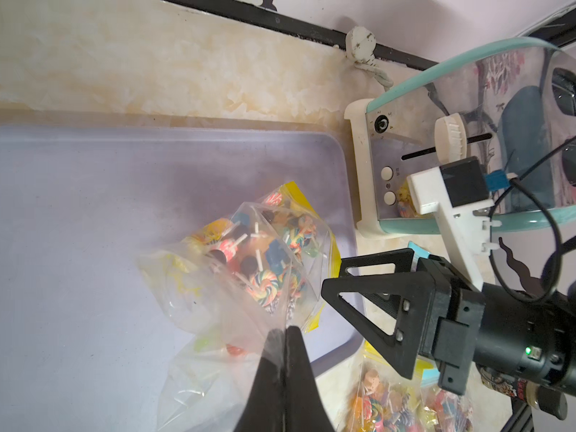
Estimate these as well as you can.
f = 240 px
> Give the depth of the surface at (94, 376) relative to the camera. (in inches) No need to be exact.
7 inches
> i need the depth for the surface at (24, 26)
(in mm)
171 millimetres
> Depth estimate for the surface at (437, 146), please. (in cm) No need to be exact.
22 centimetres
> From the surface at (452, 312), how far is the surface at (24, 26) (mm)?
365 millimetres
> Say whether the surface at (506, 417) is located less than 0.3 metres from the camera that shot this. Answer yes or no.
no
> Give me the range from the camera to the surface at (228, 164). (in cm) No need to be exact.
25 centimetres
